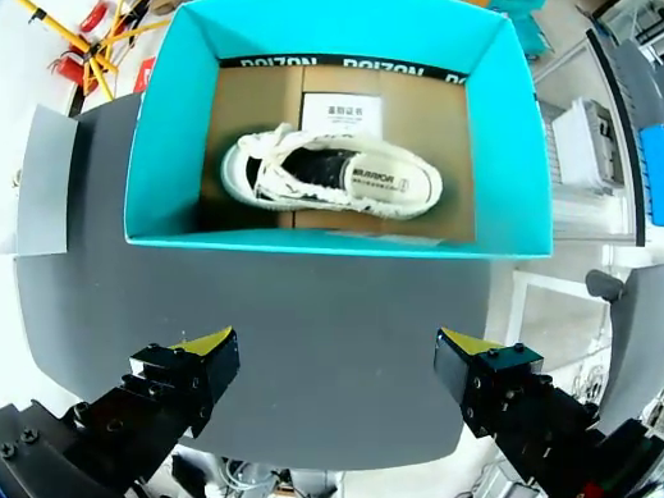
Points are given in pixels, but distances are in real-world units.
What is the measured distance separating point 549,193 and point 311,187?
0.758 feet

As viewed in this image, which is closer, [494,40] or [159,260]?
[494,40]

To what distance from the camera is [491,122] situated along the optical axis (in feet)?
0.90

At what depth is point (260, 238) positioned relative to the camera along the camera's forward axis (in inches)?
9.32

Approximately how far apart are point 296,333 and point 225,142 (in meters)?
0.28

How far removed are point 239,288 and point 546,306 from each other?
1.02 m

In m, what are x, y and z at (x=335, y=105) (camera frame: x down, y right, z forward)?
(-0.198, 0.005, 0.337)

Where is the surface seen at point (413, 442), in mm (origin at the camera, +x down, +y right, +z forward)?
(335, 138, 364)

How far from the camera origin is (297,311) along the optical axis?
1.163ft

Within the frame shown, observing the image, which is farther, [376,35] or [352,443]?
[352,443]

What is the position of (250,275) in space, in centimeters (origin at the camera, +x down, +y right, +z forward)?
(3.7, -11.1, 35.4)

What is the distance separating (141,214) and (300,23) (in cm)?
28.6

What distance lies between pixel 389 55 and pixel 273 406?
53.9 centimetres

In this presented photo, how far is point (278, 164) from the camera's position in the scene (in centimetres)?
26.0

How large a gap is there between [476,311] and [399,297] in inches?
4.90

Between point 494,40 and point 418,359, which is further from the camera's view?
point 418,359

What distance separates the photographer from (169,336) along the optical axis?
1.182 feet

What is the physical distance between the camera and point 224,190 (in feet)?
1.13

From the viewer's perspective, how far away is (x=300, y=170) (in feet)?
0.98

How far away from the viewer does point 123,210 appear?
354 mm

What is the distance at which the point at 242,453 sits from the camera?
36.9cm
